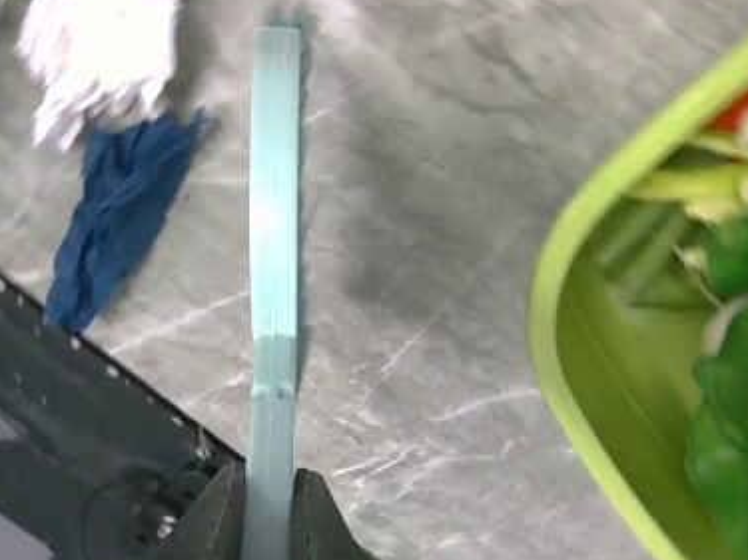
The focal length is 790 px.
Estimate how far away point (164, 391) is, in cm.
36.2
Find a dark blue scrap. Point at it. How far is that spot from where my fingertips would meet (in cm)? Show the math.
Where the fingertips would meet: at (271, 481), depth ≈ 14.9 cm
Dark blue scrap: at (132, 168), depth ≈ 30.4 cm
Ahead = object depth − fingertip depth = 30.4 − 14.9 = 15.5 cm
Right of the fingertips ≈ -6.0 cm
Down from the fingertips ≈ -10.2 cm
Straight-line distance = √(ahead² + right² + down²) = √(15.5² + (-6.0)² + (-10.2)²) = 19.5 cm
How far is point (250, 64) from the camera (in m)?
0.288
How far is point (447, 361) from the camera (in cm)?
33.7
